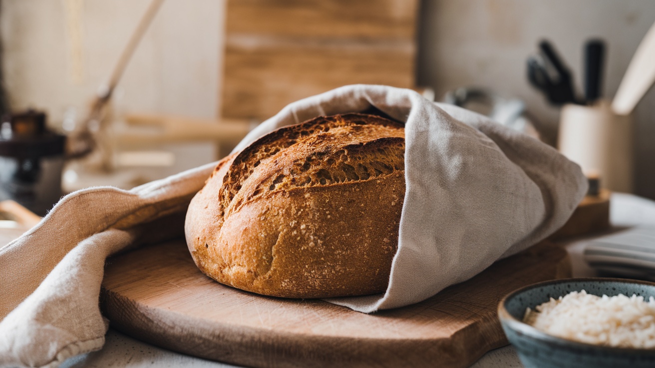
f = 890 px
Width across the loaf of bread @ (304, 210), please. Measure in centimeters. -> 18.0 cm
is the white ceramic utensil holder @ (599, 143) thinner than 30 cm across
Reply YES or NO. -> YES
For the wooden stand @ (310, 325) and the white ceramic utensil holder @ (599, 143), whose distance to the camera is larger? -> The white ceramic utensil holder
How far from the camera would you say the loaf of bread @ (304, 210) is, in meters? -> 0.695 m
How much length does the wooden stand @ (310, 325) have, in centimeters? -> 34.9 cm
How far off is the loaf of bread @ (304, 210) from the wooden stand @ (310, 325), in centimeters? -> 9.4 cm
